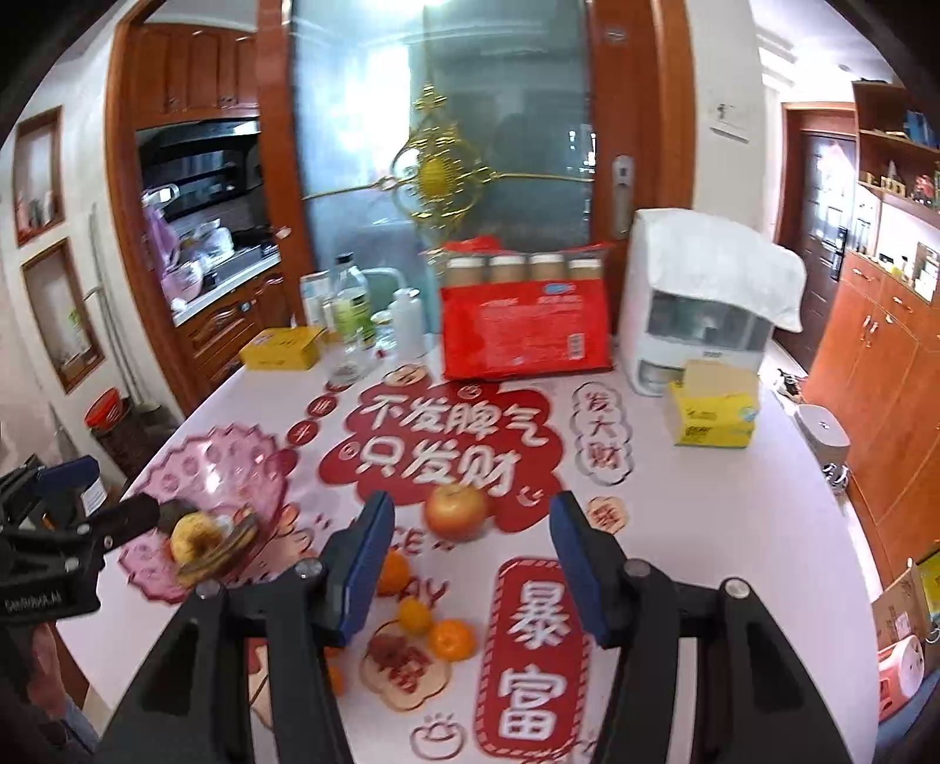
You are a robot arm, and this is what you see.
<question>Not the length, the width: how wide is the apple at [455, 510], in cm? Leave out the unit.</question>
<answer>6.1</answer>
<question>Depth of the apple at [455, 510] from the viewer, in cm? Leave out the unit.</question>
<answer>33.7</answer>
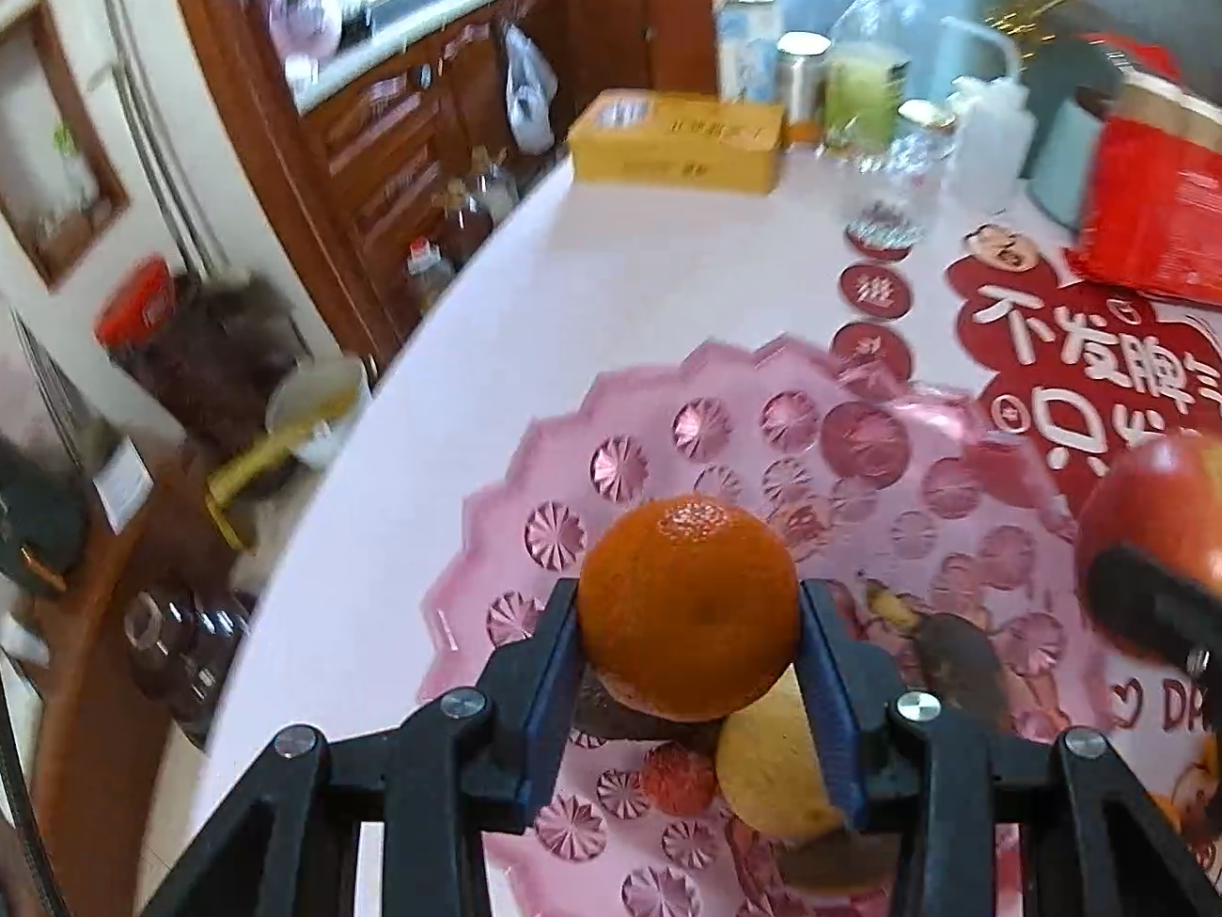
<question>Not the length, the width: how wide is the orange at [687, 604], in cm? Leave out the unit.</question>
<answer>4.2</answer>
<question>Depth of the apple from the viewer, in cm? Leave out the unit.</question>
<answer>9.9</answer>
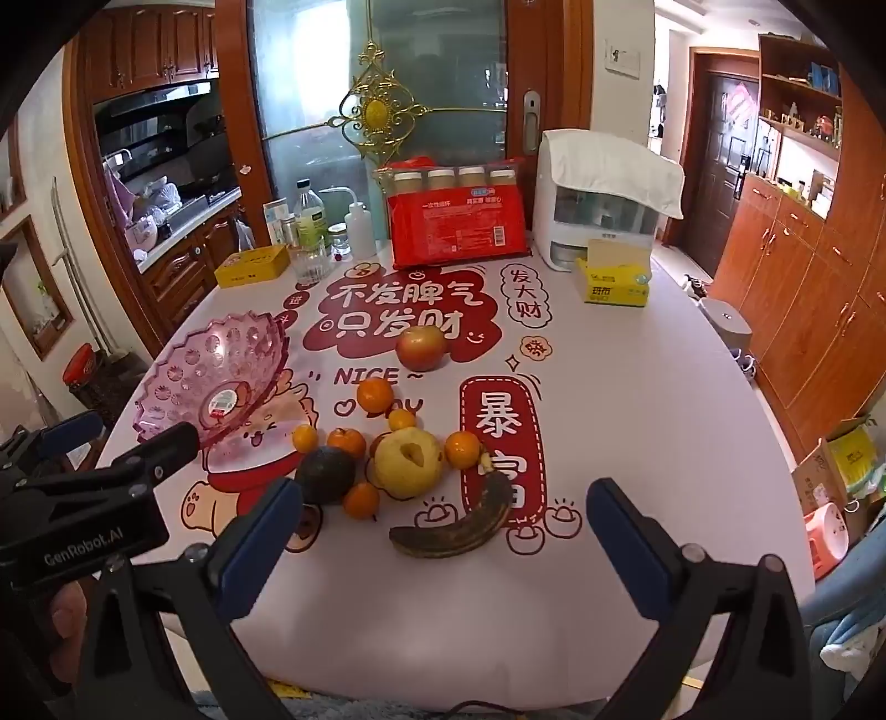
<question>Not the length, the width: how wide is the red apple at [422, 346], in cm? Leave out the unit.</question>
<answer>6.8</answer>
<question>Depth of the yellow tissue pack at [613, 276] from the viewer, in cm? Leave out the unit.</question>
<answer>54.7</answer>
